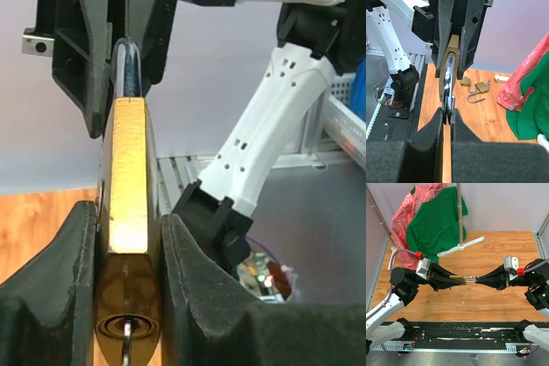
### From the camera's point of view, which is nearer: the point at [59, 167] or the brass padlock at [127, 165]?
The brass padlock at [127, 165]

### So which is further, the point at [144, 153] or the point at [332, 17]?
The point at [332, 17]

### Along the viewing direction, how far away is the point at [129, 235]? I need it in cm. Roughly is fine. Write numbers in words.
Ten centimetres

